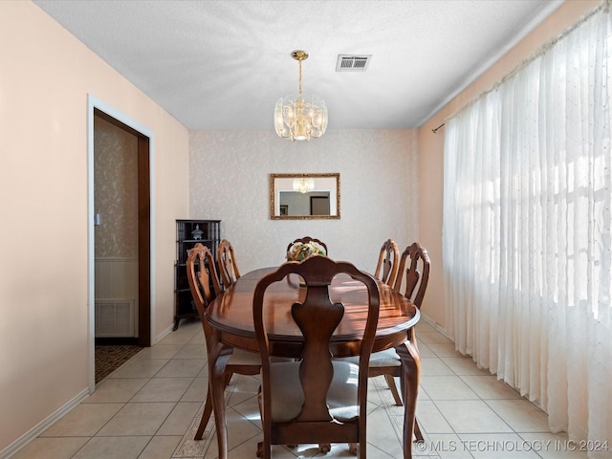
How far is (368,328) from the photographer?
4.35 ft

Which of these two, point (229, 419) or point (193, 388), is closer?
point (229, 419)

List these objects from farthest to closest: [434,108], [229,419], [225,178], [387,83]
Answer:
[225,178] → [434,108] → [387,83] → [229,419]

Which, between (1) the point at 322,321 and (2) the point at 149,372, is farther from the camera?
(2) the point at 149,372

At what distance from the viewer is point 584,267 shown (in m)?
1.90

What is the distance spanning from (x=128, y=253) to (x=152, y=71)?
1.84 meters

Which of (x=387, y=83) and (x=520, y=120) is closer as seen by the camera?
(x=520, y=120)

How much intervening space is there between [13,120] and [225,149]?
3037 mm

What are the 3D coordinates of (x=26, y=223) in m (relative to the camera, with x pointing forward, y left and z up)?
(2.03, 1.60, 0.04)

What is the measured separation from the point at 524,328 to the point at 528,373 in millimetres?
299

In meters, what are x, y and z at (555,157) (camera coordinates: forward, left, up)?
(2.10, -1.47, 0.43)

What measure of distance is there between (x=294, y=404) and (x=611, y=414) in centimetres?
156

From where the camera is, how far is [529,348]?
2.36m

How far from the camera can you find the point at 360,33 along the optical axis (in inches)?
96.1

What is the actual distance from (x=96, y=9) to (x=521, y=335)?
344cm

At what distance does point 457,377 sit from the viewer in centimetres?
284

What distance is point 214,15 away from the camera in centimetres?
223

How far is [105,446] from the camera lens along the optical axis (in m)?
1.98

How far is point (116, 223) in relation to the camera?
3744mm

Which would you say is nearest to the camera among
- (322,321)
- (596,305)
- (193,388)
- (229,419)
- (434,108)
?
(322,321)

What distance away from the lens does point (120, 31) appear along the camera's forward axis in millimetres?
2402

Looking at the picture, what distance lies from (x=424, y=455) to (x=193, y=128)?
14.8ft

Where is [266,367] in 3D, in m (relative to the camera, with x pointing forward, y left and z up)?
(1.35, 0.15, -0.53)
